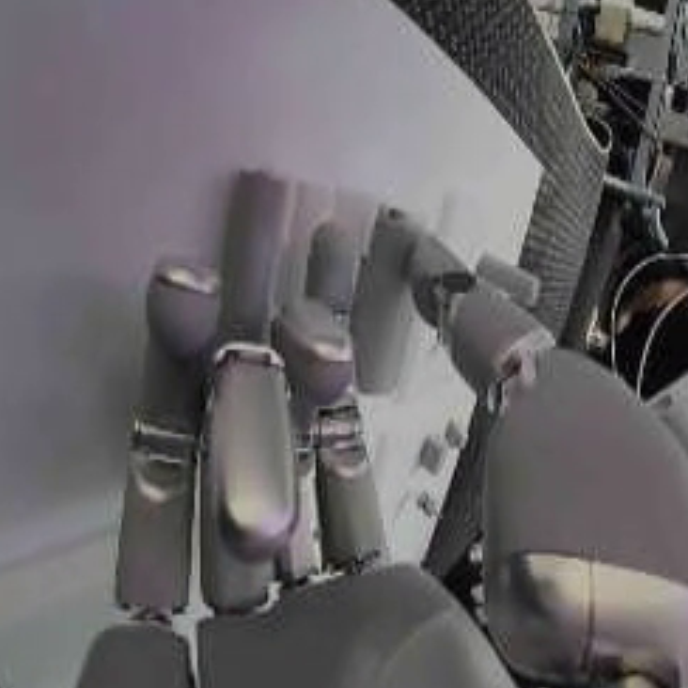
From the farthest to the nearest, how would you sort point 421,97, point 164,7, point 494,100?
point 494,100 → point 421,97 → point 164,7

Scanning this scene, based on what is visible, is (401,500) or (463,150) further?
(401,500)

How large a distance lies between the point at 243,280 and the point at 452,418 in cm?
24.9

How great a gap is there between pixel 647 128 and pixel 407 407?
117.8 cm

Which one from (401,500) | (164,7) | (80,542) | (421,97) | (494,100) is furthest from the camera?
(401,500)

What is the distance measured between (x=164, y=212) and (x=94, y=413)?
0.05 metres

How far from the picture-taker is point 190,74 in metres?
0.09

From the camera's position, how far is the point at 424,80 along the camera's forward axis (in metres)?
0.16

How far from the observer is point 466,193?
214mm

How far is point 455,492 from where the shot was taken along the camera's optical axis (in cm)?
44.2

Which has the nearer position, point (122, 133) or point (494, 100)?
point (122, 133)

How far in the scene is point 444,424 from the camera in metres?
0.31

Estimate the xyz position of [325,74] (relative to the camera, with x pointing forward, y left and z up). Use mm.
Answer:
(123, 8, 77)

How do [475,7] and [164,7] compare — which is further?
[475,7]

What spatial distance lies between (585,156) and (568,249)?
11.0cm

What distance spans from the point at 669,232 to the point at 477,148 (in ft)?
3.85

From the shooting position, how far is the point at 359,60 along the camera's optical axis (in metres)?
0.13

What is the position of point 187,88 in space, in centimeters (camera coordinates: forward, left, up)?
(9.4, 4.6, 5.7)

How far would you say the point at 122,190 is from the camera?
9.2 cm

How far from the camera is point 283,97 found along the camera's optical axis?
0.380 feet

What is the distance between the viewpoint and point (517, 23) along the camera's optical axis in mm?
200

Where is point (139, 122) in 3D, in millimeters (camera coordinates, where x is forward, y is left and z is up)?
(89, 56, 47)
